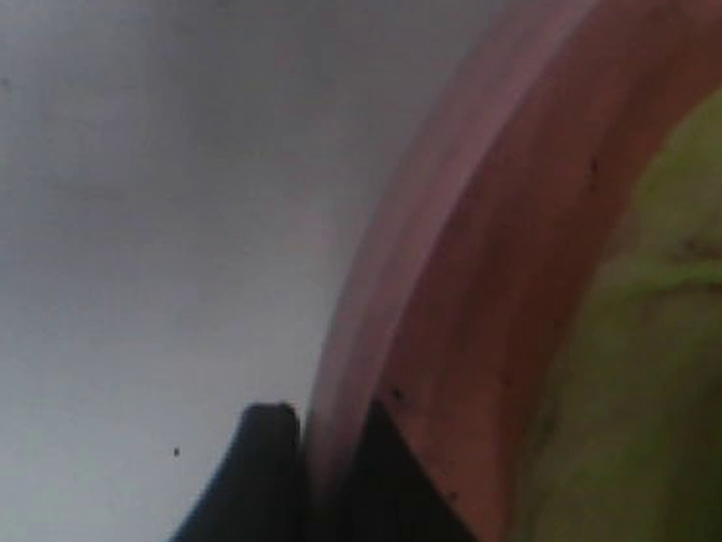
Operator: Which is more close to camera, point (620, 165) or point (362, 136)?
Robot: Point (620, 165)
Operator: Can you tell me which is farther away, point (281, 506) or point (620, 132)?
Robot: Point (620, 132)
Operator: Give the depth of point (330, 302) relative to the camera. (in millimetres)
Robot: 197 millimetres
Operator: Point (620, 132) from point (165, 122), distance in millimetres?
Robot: 81 millimetres
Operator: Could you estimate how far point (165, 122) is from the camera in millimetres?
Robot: 169 millimetres
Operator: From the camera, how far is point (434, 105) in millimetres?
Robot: 189 millimetres
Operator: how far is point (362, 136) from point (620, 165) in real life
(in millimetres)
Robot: 68 millimetres
